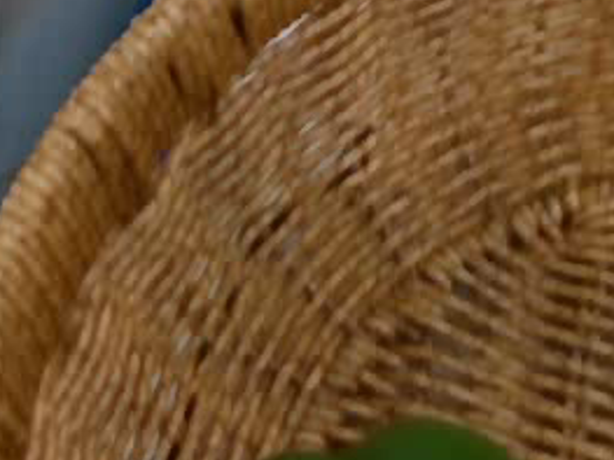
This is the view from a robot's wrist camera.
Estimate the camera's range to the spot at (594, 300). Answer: 11 in
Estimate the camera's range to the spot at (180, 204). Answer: 10 in
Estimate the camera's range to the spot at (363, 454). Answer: 9 in
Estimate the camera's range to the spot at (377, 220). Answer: 11 in
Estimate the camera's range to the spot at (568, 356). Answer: 11 in
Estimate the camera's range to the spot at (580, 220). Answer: 11 in
